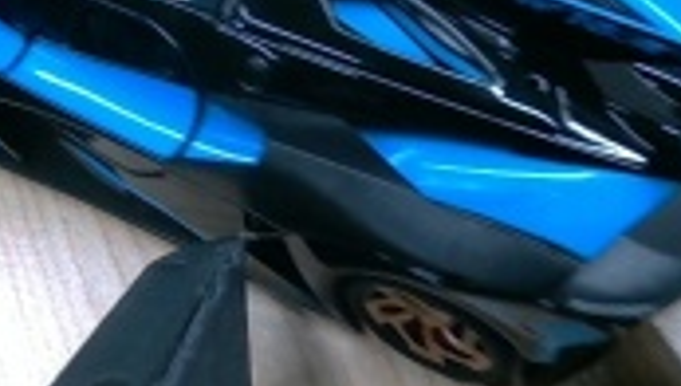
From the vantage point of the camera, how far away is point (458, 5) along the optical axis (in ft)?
0.28

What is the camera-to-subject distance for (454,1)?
8.6 cm

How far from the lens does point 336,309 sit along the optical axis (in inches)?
4.28

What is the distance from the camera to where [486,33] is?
0.09m

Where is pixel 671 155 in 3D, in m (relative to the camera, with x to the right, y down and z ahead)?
(0.031, -0.003, 0.077)

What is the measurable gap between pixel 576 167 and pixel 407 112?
0.67 inches

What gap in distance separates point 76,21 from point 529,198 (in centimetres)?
5.1

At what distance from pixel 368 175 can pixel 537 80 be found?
0.02 metres

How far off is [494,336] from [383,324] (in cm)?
1.5

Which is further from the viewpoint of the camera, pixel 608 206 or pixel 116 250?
pixel 116 250

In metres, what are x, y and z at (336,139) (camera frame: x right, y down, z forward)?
(0.000, -0.005, 0.084)

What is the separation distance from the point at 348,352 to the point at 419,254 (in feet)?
0.10

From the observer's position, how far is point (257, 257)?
9.5cm

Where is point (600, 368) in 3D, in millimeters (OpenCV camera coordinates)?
(34, 23, 107)

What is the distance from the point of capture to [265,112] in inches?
3.40

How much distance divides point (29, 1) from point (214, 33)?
0.02 metres

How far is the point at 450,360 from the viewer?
0.10m

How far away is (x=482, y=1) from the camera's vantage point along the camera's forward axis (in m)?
0.09

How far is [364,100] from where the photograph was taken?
84mm
